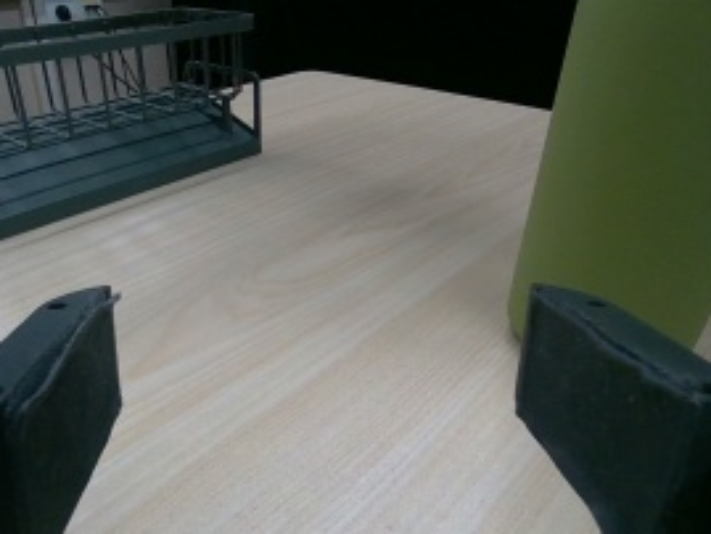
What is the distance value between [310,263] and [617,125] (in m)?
0.16

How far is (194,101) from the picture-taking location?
0.45 metres

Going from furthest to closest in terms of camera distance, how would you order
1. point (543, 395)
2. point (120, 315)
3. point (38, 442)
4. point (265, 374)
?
point (120, 315), point (265, 374), point (543, 395), point (38, 442)

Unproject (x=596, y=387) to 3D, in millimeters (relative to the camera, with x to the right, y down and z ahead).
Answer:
(33, 17, 85)

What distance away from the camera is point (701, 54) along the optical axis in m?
0.17

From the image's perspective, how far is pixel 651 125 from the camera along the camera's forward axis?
187mm

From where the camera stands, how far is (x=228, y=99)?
1.431 ft

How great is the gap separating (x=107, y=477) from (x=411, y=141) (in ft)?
1.32

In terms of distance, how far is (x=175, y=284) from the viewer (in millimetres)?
284

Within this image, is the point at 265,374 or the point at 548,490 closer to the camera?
the point at 548,490

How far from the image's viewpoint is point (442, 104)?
2.074ft

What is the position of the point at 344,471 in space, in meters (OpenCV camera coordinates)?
(-0.004, 0.068, 0.189)

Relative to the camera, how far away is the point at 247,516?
17.0 cm

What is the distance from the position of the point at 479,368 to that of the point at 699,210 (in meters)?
0.09

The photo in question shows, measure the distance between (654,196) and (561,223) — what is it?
0.03 m

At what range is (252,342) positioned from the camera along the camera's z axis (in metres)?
0.25

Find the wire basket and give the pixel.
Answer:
(72, 120)

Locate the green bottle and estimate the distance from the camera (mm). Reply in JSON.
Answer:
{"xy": [667, 130], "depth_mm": 186}

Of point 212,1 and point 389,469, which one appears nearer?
point 389,469
